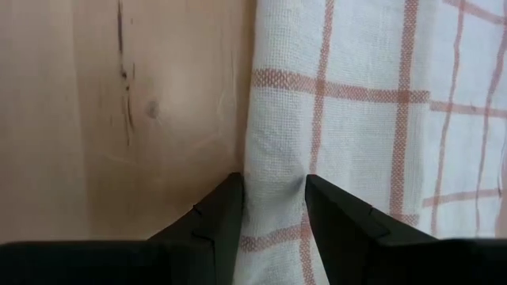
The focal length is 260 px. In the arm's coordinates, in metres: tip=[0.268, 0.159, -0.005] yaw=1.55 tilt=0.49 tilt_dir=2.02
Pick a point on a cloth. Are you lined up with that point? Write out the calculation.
Cloth: pixel (377, 115)
Where the gripper would land: (277, 187)
Error right in the picture ≈ 0.061 m
Error up in the picture ≈ 0.029 m
Picture right, in the arm's axes = (cos(yaw), sin(yaw)) = (cos(1.55), sin(1.55)) = (0.021, 1.000)
Picture up, in the arm's axes = (-sin(yaw), cos(yaw)) = (-1.000, 0.021)
Move = error right × picture right + error up × picture up = 0.061 × (0.021, 1.000) + 0.029 × (-1.000, 0.021) = (-0.028, 0.062) m
Goal = tip + move = (0.268, 0.159) + (-0.028, 0.062) = (0.240, 0.221) m
Distance to move = √((-0.028)² + 0.062²) = 0.068 m
Lined up (within 0.02 m)? 0.068 ≥ 0.02, so no
